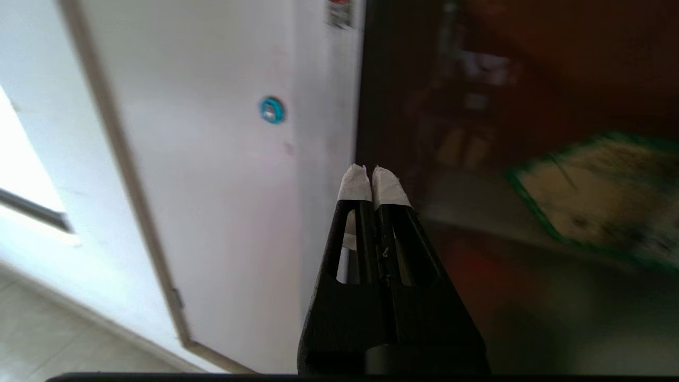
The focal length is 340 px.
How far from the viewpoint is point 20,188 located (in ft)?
4.704

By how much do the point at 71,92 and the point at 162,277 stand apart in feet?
2.004

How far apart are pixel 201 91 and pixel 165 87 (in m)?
0.103

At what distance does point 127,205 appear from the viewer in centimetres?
97.8

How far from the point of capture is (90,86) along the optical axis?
30.87 inches

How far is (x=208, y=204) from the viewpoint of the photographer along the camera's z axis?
2.814 feet

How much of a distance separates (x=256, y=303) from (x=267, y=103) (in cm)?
61.7

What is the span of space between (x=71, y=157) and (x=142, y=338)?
2.940 feet

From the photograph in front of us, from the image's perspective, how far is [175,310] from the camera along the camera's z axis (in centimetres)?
122.9

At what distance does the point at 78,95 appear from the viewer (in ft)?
2.678

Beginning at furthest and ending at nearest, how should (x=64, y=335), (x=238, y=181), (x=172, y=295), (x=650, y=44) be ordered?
1. (x=64, y=335)
2. (x=172, y=295)
3. (x=238, y=181)
4. (x=650, y=44)

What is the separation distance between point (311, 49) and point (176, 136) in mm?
420

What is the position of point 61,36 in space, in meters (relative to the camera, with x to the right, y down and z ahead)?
(-0.607, -0.340, 0.737)

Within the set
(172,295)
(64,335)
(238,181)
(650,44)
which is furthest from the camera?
(64,335)

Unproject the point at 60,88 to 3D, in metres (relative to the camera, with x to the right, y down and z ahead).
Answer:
(-0.689, -0.256, 0.834)

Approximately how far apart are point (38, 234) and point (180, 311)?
2.444ft

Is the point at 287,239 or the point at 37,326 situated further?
the point at 37,326

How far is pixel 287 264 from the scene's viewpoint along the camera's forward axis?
84.4 cm

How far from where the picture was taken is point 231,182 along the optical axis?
782mm

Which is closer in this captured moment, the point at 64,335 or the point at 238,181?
the point at 238,181

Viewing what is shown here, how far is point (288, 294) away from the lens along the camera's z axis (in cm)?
90.7

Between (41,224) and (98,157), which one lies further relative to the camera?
(41,224)

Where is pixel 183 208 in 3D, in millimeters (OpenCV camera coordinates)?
(-419, 43, 915)
